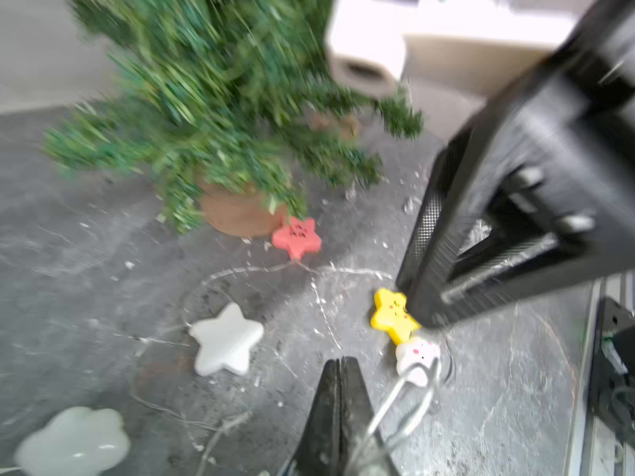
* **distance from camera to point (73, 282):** 10.4 in.
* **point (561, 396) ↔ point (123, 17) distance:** 18.9 in.
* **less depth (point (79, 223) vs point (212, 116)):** Point (212, 116).
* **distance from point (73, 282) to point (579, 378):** 21.4 in.
